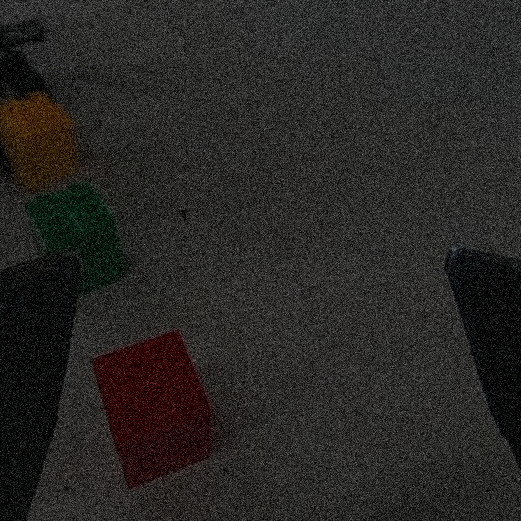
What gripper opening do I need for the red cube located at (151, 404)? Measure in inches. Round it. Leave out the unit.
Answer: 1
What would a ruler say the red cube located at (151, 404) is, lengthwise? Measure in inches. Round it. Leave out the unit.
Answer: 2
